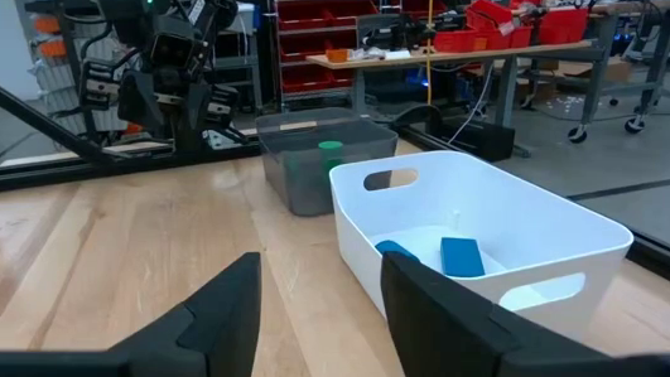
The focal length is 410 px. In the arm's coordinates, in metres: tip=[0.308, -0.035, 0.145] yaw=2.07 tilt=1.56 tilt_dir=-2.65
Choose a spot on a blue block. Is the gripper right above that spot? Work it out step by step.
Blue block: pixel (462, 264)
Spot straight below the gripper: below the picture
Gap right in the picture ≈ 0.129 m
Gap up in the picture ≈ 0.196 m
Picture right, in the arm's axes = (cos(yaw), sin(yaw)) = (cos(2.07), sin(2.07)) = (-0.479, 0.878)
Picture up, in the arm's axes = (-sin(yaw), cos(yaw)) = (-0.878, -0.479)
Move = gap right × picture right + gap up × picture up = 0.129 × (-0.479, 0.878) + 0.196 × (-0.878, -0.479) = (-0.234, 0.019) m
Target = tip + move = (0.308, -0.035) + (-0.234, 0.019) = (0.074, -0.016) m
Length of the move = √((-0.234)² + 0.019²) = 0.235 m
Lined up (within 0.02 m)? 0.235 ≥ 0.02, so no
